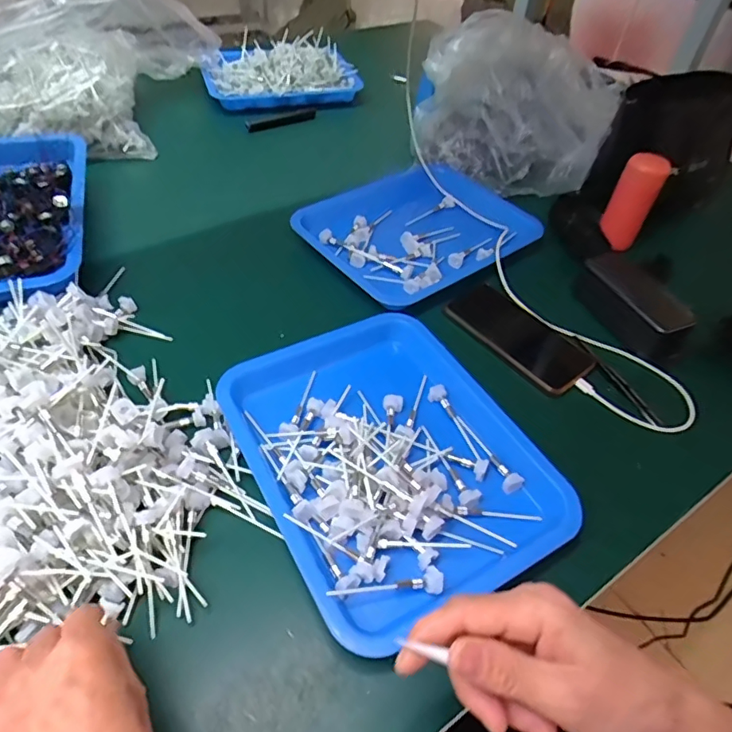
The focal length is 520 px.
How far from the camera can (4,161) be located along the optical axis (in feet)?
2.216

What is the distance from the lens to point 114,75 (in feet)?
2.701

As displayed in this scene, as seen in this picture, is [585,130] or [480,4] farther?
[480,4]

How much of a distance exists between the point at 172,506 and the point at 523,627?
27.0cm

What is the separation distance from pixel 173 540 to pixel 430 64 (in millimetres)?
814

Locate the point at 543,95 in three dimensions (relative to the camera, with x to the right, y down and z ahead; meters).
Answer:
(0.265, -0.405, 0.780)

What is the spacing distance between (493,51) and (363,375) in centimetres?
58.6

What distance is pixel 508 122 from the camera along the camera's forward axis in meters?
0.764

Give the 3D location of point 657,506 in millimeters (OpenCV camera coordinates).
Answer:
(274, 132, 490)

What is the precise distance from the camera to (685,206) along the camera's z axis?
2.587 ft

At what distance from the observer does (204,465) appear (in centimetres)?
44.3

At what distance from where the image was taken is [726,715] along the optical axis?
0.862ft

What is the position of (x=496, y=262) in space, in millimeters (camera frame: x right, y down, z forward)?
(159, -127, 638)

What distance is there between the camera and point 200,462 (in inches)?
17.41

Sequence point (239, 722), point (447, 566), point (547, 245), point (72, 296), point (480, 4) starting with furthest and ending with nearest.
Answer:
point (480, 4), point (547, 245), point (72, 296), point (447, 566), point (239, 722)

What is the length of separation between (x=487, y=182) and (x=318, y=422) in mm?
507

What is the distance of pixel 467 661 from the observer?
24.5 cm

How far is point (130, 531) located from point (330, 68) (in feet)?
3.125

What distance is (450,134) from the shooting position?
2.661 feet

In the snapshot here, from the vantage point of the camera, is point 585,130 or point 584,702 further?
point 585,130

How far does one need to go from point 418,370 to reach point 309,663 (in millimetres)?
292

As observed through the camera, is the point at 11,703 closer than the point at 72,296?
Yes

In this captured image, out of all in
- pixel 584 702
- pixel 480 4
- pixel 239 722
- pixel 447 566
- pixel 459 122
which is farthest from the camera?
pixel 480 4
